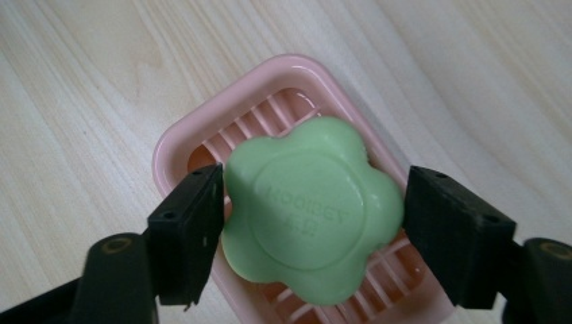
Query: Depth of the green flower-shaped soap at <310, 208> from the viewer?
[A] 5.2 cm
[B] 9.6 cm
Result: [B]
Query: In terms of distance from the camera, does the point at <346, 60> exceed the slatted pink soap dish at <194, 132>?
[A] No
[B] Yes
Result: [B]
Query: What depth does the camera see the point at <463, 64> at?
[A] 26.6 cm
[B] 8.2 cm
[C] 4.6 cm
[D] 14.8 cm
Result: [D]
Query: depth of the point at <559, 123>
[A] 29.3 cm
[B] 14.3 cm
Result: [B]
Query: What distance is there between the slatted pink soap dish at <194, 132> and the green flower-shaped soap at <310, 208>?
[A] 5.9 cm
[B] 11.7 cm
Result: [A]
